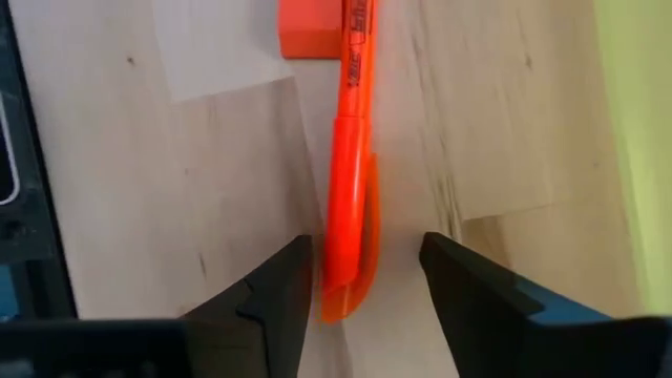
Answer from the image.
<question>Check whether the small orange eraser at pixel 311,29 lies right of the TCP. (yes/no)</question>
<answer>No</answer>
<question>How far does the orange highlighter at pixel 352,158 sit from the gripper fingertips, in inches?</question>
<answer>1.4</answer>
